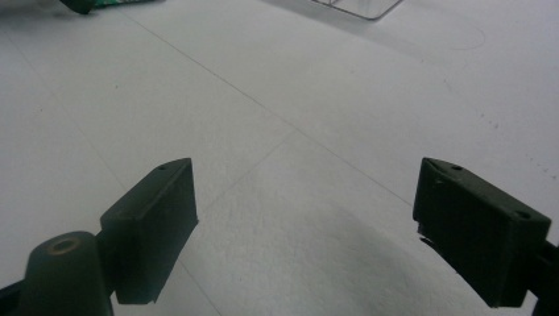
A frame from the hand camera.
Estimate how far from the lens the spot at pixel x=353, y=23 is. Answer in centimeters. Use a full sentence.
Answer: In camera coordinates, the spot at pixel x=353, y=23 has a depth of 22.4 centimeters.
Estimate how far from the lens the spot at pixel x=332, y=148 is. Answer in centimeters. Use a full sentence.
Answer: In camera coordinates, the spot at pixel x=332, y=148 has a depth of 15.9 centimeters.
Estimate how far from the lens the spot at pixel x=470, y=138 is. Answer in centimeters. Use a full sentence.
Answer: In camera coordinates, the spot at pixel x=470, y=138 has a depth of 15.3 centimeters.
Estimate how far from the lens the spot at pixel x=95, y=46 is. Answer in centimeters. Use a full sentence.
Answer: In camera coordinates, the spot at pixel x=95, y=46 has a depth of 24.6 centimeters.
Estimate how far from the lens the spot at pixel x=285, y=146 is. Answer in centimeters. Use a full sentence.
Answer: In camera coordinates, the spot at pixel x=285, y=146 has a depth of 16.3 centimeters.
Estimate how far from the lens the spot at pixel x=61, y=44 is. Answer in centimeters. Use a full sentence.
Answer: In camera coordinates, the spot at pixel x=61, y=44 has a depth of 25.5 centimeters.
